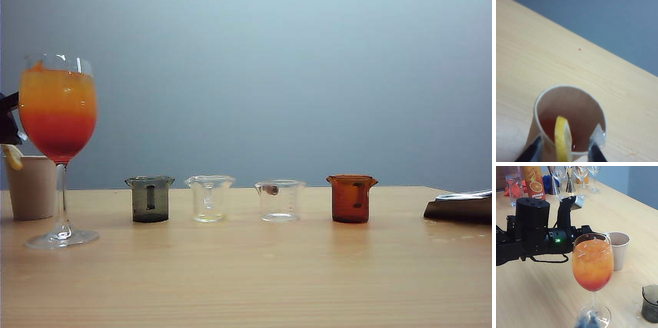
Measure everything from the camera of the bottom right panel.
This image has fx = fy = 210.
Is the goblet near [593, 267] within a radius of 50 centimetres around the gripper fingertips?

yes

